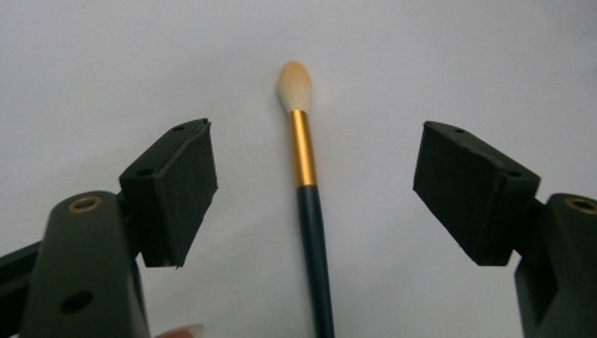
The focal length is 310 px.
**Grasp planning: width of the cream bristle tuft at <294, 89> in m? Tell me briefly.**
Roughly 0.020 m.

